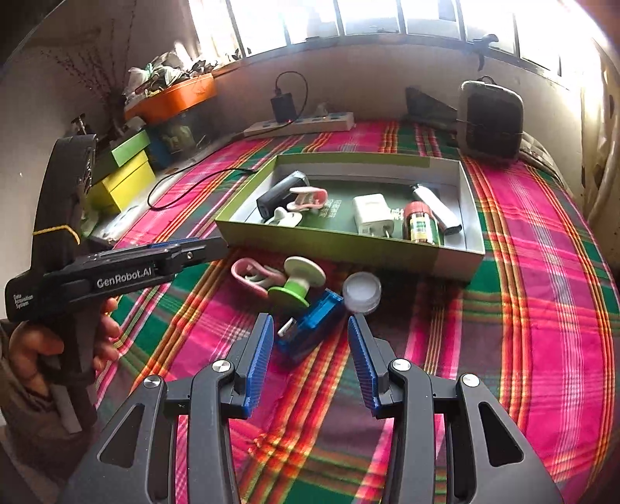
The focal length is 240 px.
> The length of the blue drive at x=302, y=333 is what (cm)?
5 cm
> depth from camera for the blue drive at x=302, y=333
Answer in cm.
15 cm
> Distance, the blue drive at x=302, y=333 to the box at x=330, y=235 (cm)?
8 cm
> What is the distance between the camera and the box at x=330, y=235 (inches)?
7 in
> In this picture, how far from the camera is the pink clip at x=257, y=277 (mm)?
193 mm
